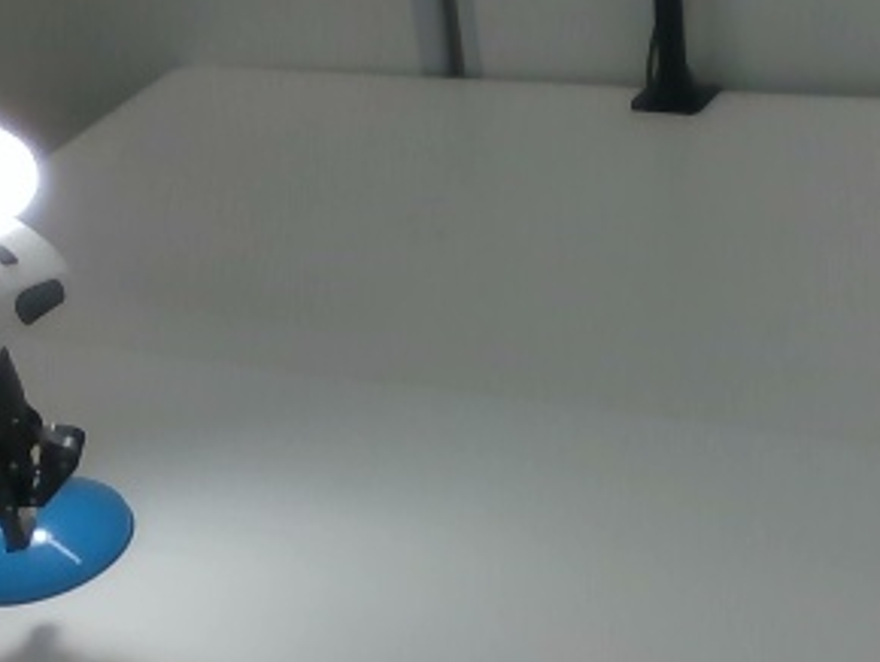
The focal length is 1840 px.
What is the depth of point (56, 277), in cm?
106.4
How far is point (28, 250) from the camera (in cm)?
107.1
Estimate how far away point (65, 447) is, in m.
1.130
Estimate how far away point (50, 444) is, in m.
1.129
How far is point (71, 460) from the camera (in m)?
1.127
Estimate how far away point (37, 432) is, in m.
1.125
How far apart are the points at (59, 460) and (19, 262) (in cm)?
13.2
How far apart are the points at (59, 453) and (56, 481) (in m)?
0.023
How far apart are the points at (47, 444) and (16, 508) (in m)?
0.063
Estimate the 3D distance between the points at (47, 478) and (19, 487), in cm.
3.5
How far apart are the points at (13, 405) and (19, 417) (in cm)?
1.1
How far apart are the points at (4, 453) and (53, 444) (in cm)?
3.0
